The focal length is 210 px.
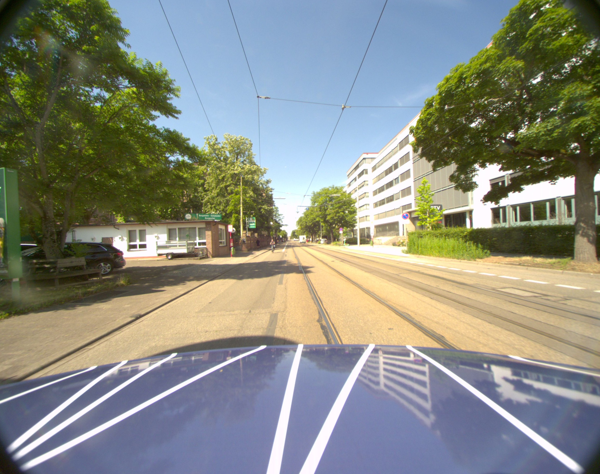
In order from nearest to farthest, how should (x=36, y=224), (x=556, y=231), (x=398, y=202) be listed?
(x=36, y=224), (x=556, y=231), (x=398, y=202)

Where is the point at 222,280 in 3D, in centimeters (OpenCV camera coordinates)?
(-352, 182, 943)

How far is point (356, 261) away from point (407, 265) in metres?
3.33

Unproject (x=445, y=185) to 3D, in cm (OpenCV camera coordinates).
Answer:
(1967, -728, 2882)

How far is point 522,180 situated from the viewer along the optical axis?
10.6m

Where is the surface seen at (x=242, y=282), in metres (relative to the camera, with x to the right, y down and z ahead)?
(-2.42, 1.76, 8.68)

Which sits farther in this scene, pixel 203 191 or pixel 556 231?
pixel 203 191

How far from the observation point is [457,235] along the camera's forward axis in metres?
17.7

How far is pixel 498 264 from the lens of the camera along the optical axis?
9.83 meters

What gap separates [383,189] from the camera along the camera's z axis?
4871cm

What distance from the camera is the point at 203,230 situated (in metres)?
19.6

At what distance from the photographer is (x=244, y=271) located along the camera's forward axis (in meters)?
11.5

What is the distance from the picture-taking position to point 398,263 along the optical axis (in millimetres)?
12330

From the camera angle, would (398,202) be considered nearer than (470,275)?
No

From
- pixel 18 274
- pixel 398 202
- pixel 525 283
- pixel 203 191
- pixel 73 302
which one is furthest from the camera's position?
pixel 203 191

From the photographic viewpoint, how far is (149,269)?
13.0m

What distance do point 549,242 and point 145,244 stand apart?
2859cm

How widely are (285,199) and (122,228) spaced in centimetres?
1916

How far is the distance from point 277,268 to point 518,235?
14876mm

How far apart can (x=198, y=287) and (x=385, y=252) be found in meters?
17.3

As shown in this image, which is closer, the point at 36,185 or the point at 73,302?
the point at 73,302

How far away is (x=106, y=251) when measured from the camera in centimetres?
1043

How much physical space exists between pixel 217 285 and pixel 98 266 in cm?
669
